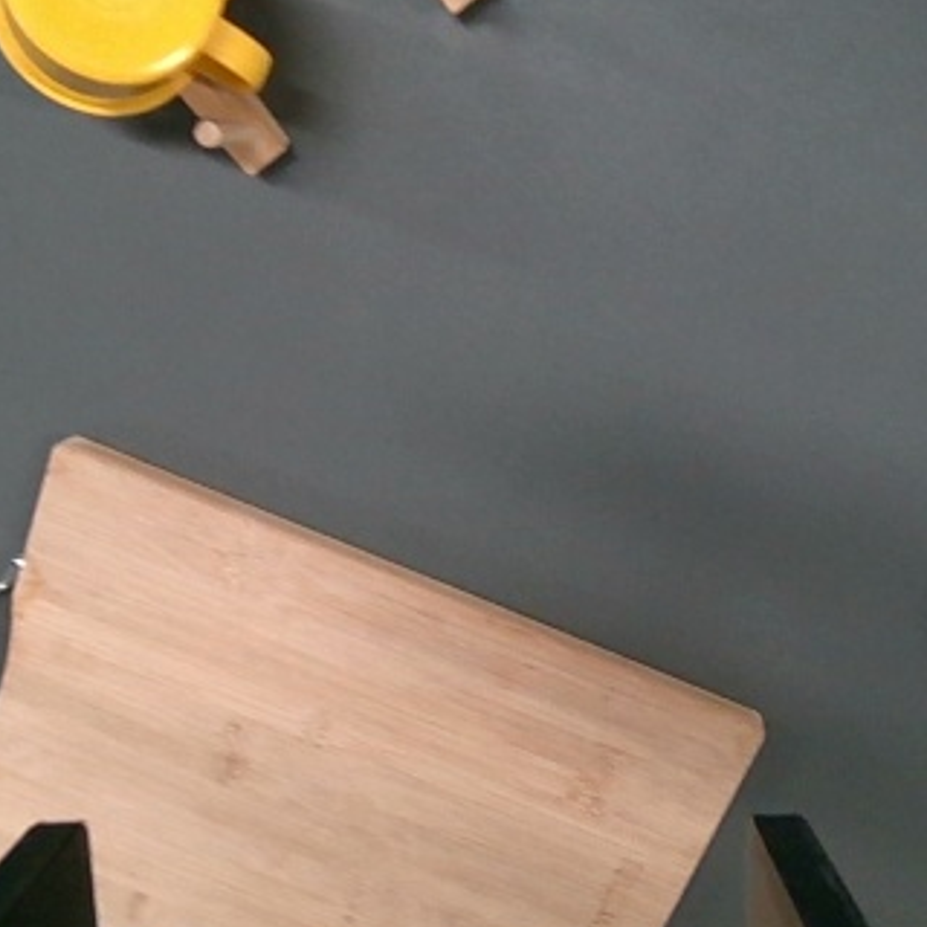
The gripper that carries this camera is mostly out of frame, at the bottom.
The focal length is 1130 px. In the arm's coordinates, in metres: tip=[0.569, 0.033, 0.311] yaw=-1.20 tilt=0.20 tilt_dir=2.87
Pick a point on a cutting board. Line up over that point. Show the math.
Cutting board: pixel (343, 760)
Going straight down, the gripper lands at: (560, 431)
Error right in the picture ≈ -0.099 m
Error up in the picture ≈ -0.152 m
Picture right, in the arm's axes = (cos(yaw), sin(yaw)) = (cos(-1.20), sin(-1.20)) = (0.362, -0.932)
Picture up, in the arm's axes = (-sin(yaw), cos(yaw)) = (0.932, 0.362)
Move = error right × picture right + error up × picture up = -0.099 × (0.362, -0.932) + (-0.152) × (0.932, 0.362) = (-0.178, 0.037) m
Goal = tip + move = (0.569, 0.033) + (-0.178, 0.037) = (0.391, 0.070) m
Length of the move = √((-0.178)² + 0.037²) = 0.182 m
Lined up already (within 0.02 m)? 0.182 ≥ 0.02, so no
